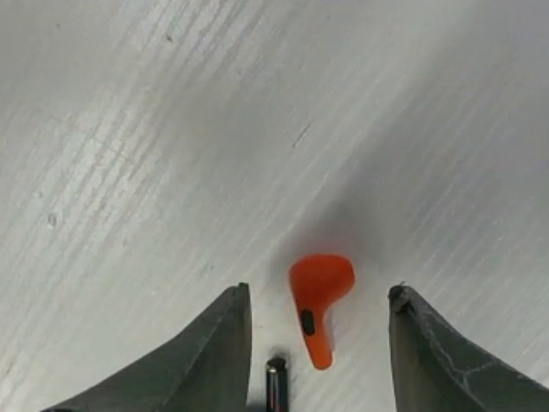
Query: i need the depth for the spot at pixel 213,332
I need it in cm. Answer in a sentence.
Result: The distance from the camera to the spot at pixel 213,332 is 11.0 cm.
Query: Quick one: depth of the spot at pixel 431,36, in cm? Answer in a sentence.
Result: The estimated depth of the spot at pixel 431,36 from the camera is 14.1 cm.
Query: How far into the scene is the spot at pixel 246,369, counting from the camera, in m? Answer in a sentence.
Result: The distance from the camera to the spot at pixel 246,369 is 0.136 m.
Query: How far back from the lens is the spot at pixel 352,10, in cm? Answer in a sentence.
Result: From where the picture was taken, the spot at pixel 352,10 is about 14.3 cm away.
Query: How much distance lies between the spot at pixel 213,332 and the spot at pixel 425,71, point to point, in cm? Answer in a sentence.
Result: The estimated distance from the spot at pixel 425,71 to the spot at pixel 213,332 is 7.7 cm.
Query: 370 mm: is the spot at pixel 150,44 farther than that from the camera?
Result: no
